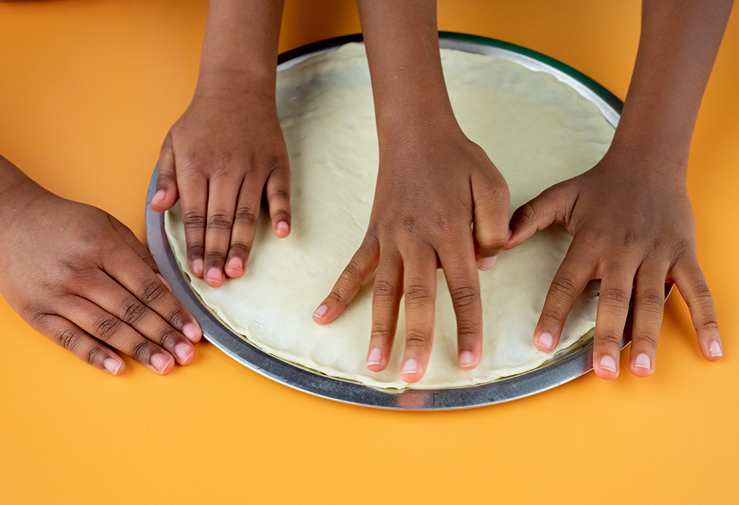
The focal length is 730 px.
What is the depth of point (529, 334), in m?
0.432
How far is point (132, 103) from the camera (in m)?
0.580
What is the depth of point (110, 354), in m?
0.438
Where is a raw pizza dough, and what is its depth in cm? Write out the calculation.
Location: (343, 206)
Endpoints: (218, 313), (602, 121)
Size in pixels = √((602 - 218)² + (313 - 121)²) = 429 px
True size ≈ 29.1 cm
Depth = focal length · true size / size in pixels = 730 · 29.1 / 429 = 49.5 cm
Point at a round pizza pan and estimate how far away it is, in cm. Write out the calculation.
Location: (368, 393)
Endpoints: (250, 368), (619, 113)
Size in pixels = √((619 - 250)² + (368 - 113)²) = 449 px
True size ≈ 26.5 cm
Depth = focal length · true size / size in pixels = 730 · 26.5 / 449 = 43.1 cm
